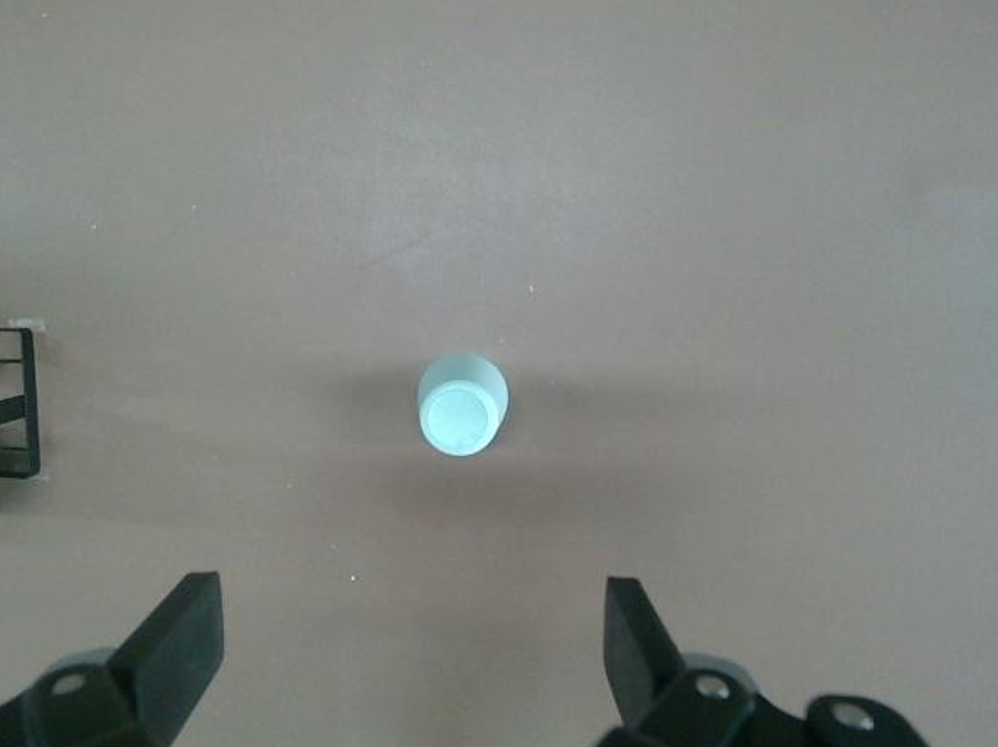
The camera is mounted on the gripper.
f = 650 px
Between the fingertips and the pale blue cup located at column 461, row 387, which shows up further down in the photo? The fingertips are further down in the photo.
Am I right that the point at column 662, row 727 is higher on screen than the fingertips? No.
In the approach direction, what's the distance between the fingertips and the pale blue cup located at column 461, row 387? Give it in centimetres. I'd say 30.6 centimetres.
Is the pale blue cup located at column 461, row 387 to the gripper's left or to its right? Right for the pale blue cup located at column 461, row 387.
